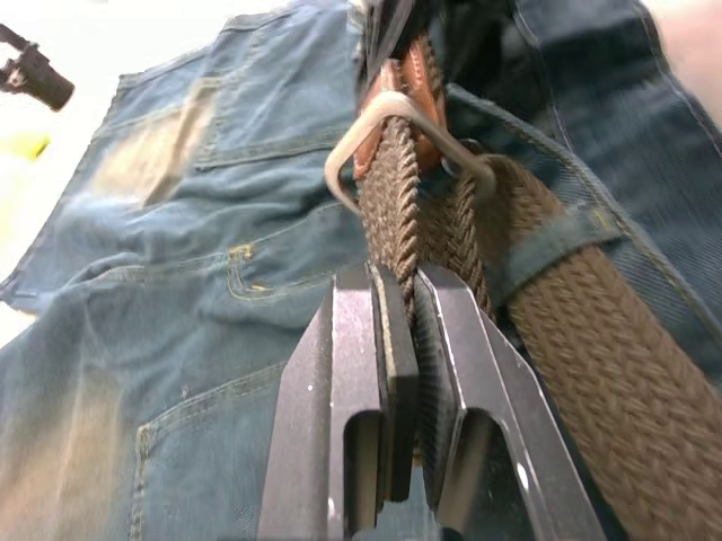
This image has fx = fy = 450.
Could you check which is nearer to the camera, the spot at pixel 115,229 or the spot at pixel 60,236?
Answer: The spot at pixel 115,229.
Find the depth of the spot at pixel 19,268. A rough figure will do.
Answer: 41 cm.
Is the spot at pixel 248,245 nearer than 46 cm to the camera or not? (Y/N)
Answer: Y.
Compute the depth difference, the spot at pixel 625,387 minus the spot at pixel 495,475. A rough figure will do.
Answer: 5 cm.
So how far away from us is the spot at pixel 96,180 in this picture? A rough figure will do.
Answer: 42 cm.
